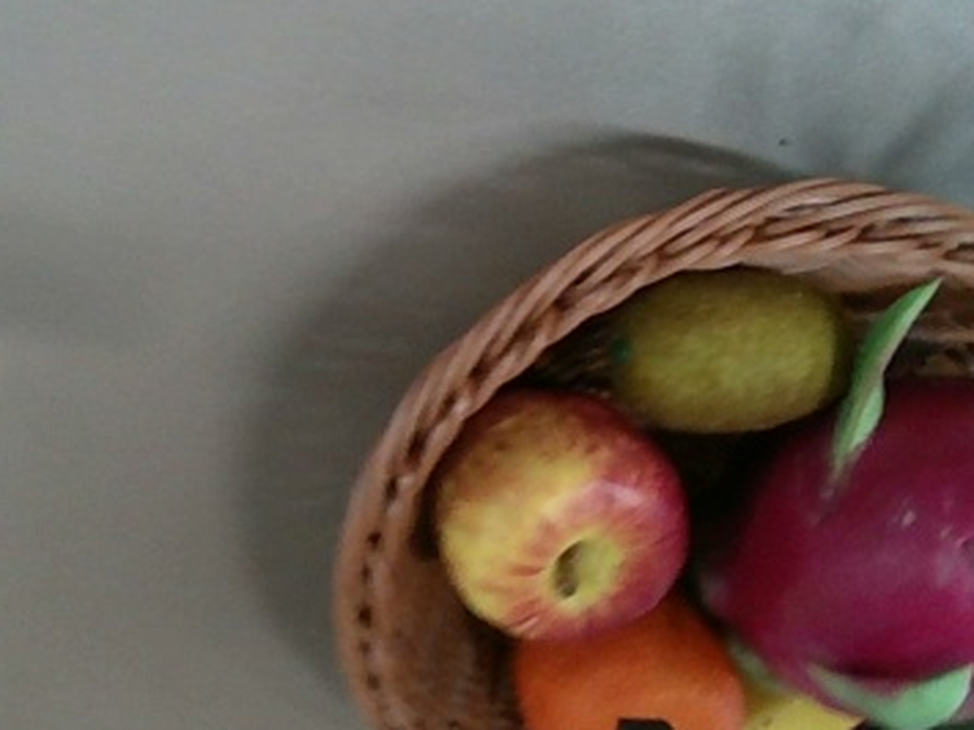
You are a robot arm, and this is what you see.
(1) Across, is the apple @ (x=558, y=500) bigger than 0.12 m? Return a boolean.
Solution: False
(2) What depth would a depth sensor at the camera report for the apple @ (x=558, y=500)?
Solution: That's 0.28 m.
